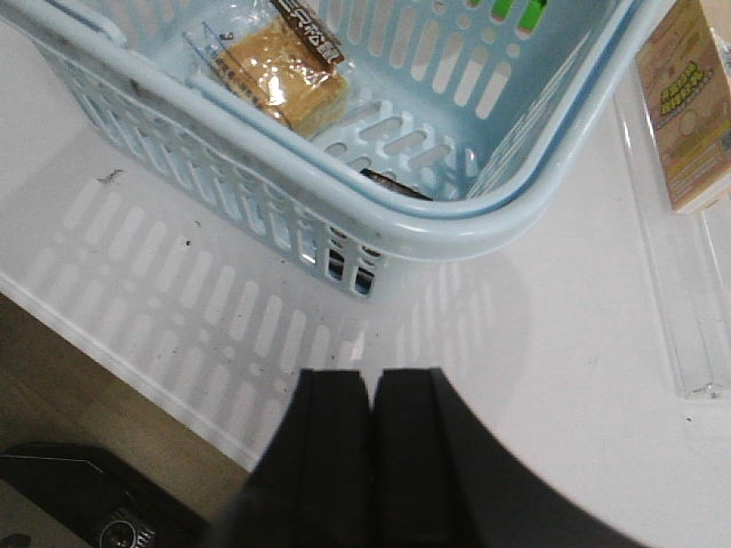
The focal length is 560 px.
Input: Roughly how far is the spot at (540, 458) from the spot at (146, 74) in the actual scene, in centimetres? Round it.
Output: 31 cm
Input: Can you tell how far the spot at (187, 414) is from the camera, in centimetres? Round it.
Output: 35 cm
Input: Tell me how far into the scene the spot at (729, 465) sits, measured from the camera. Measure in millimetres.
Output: 372 mm
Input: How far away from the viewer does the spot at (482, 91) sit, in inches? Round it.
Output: 16 in
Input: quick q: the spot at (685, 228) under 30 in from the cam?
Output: Yep
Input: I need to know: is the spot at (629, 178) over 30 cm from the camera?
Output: Yep
